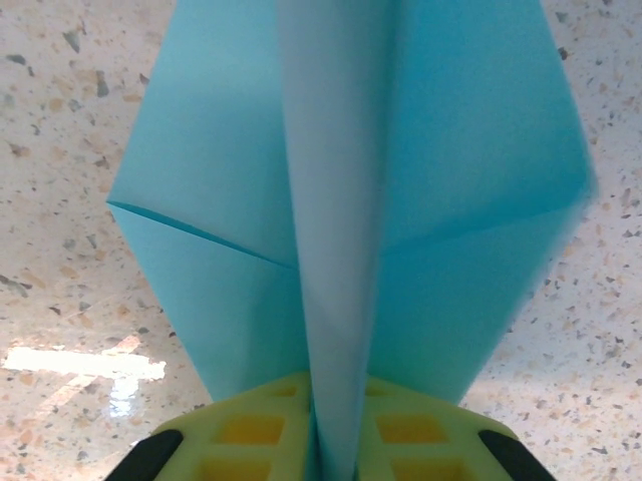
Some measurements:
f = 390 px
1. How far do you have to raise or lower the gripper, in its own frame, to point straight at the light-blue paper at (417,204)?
up by 4.2 cm
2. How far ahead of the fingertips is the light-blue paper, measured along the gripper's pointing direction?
1.4 cm
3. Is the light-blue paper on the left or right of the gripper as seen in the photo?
right
